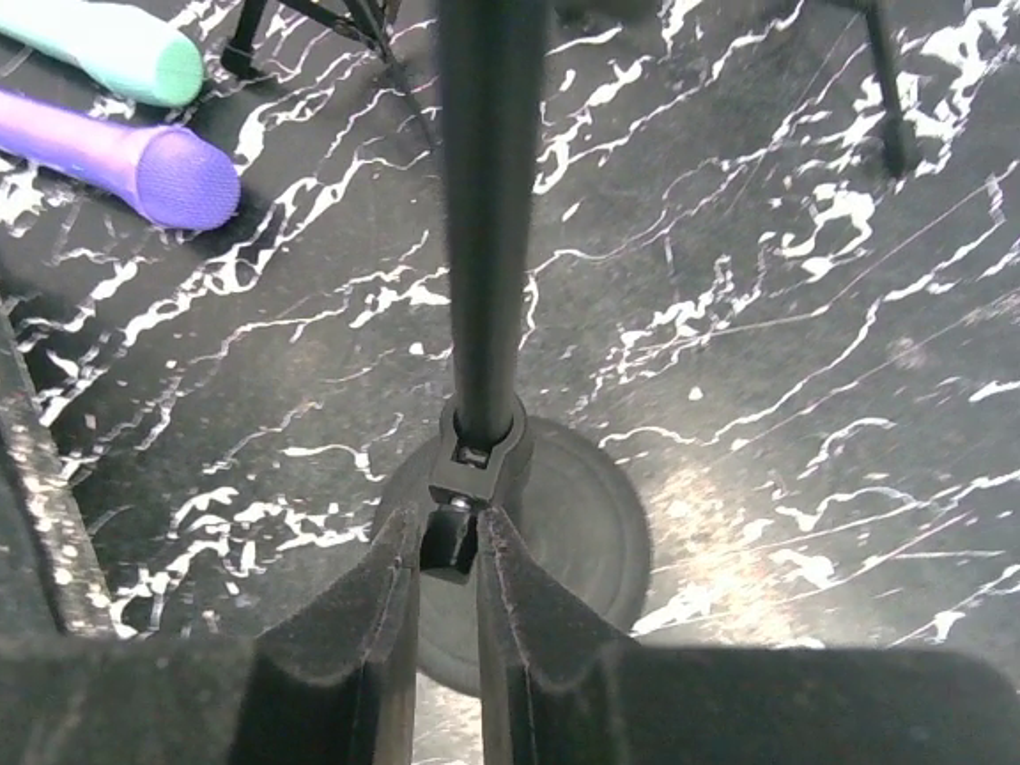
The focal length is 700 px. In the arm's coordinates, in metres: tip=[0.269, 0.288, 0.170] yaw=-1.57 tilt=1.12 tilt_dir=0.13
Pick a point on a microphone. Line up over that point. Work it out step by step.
Microphone: at (167, 172)
Where the gripper would land: (453, 525)
Gap right in the picture ≈ -0.169 m
Gap up in the picture ≈ 0.181 m
Picture right, in the arm's axes = (cos(yaw), sin(yaw)) = (cos(-1.57), sin(-1.57)) = (0.001, -1.000)
Picture up, in the arm's axes = (-sin(yaw), cos(yaw)) = (1.000, 0.001)
Move = gap right * picture right + gap up * picture up = -0.169 * (0.001, -1.000) + 0.181 * (1.000, 0.001) = (0.181, 0.169) m
Goal = tip + move = (0.269, 0.288) + (0.181, 0.169) = (0.450, 0.457) m
Distance to move = sqrt(0.181^2 + 0.169^2) = 0.248 m
Lined up before moving (within 0.02 m)? 0.248 >= 0.02, so no
